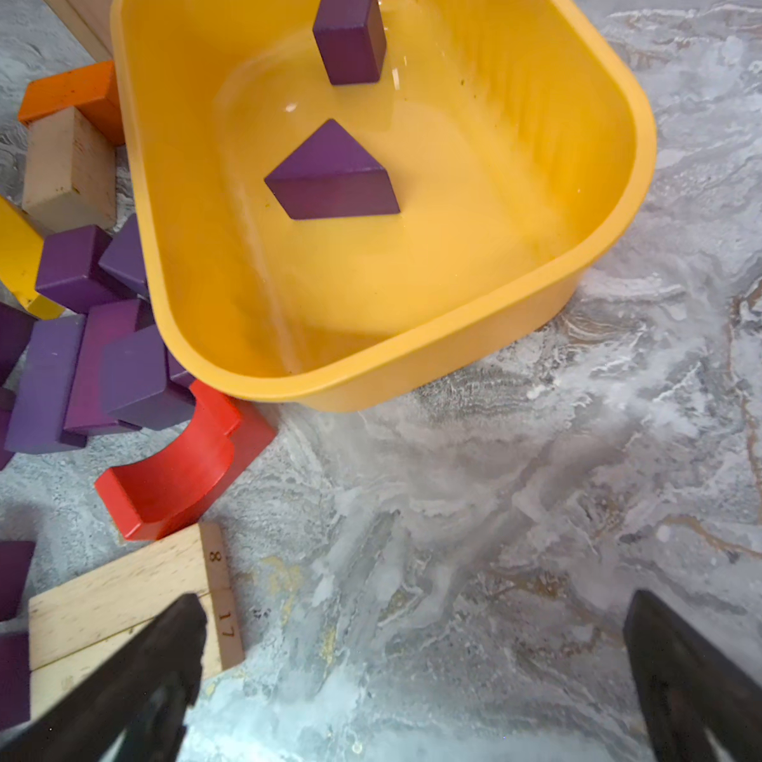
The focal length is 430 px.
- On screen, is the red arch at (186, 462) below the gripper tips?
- No.
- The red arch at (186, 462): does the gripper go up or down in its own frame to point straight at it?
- Down.
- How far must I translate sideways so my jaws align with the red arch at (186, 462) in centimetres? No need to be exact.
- 9 cm to the left.
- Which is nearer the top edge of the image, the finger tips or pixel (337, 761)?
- The finger tips.
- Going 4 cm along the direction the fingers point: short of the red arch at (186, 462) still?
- Yes.
